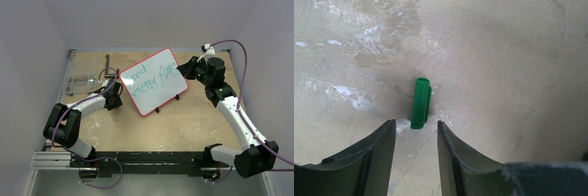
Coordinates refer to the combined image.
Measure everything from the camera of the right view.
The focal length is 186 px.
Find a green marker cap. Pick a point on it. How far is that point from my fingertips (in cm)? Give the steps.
Where the fingertips would meet: pixel (415, 124), depth ≈ 14.8 cm
Green marker cap: pixel (420, 103), depth ≈ 14.9 cm
Forward = object depth − fingertip depth = 14.9 − 14.8 = 0.1 cm
Right of the fingertips ≈ 0.4 cm
Down from the fingertips ≈ -1.7 cm
Straight-line distance = √(forward² + right² + down²) = √(0.1² + 0.4² + (-1.7)²) = 1.7 cm
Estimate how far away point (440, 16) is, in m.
0.137
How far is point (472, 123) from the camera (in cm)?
17.2
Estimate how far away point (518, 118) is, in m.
0.179
